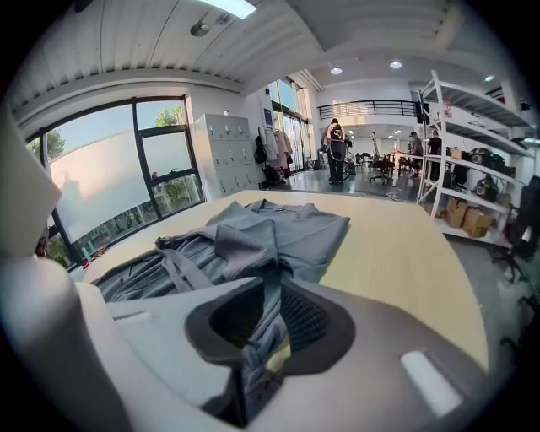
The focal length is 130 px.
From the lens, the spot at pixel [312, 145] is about 546 cm away.
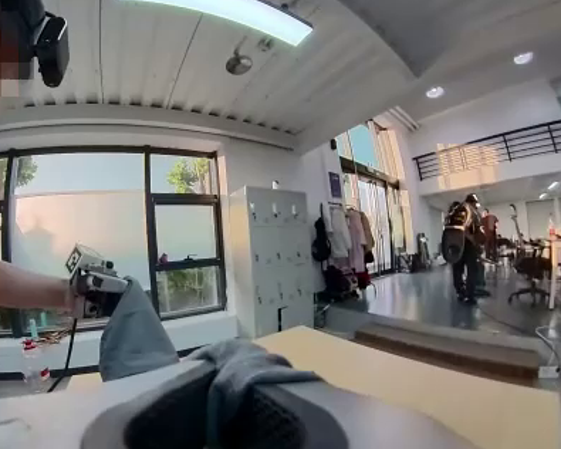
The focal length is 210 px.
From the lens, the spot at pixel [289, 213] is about 258 cm away.
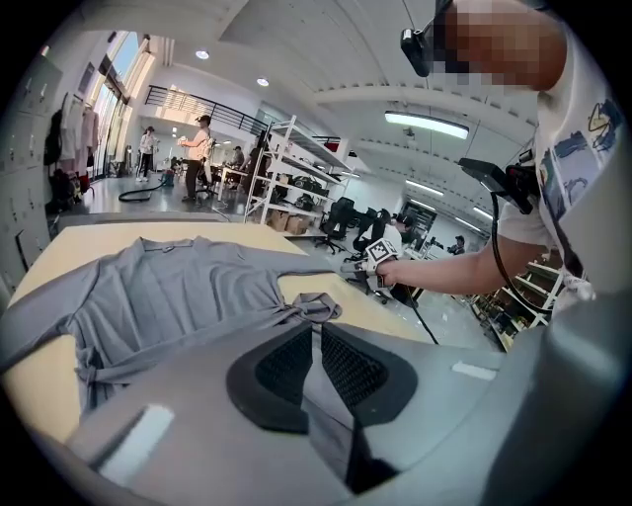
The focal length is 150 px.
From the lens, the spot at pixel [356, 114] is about 219 cm away.
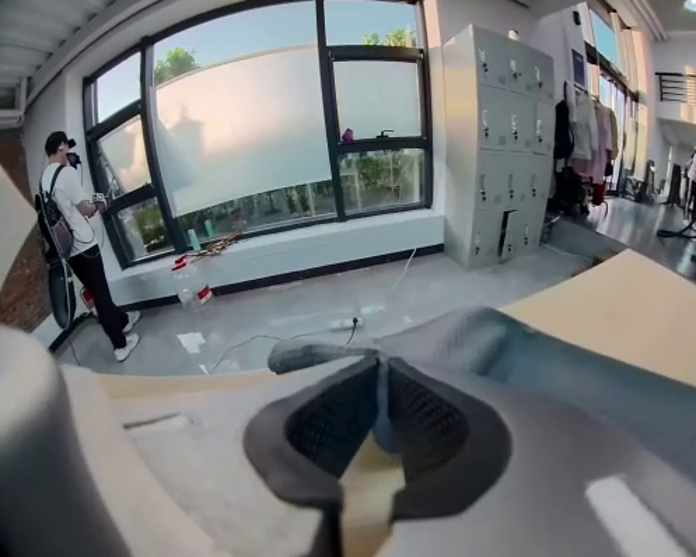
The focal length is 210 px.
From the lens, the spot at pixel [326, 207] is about 191 cm away.
